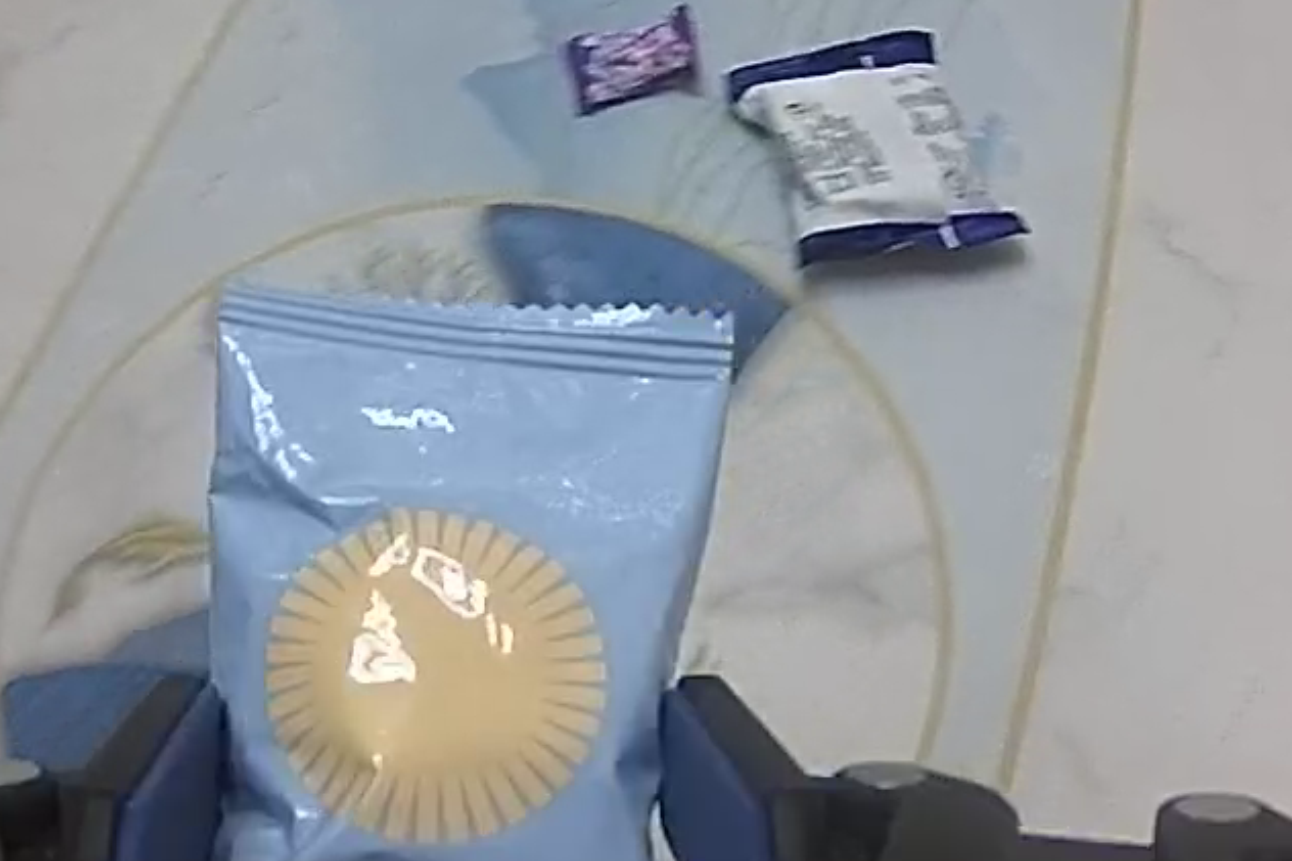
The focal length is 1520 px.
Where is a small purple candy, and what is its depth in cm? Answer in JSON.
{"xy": [606, 64], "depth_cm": 46.0}
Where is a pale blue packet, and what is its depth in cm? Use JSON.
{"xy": [458, 508], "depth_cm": 14.9}
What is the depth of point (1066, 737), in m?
0.332
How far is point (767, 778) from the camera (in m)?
0.110
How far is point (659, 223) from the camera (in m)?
0.433
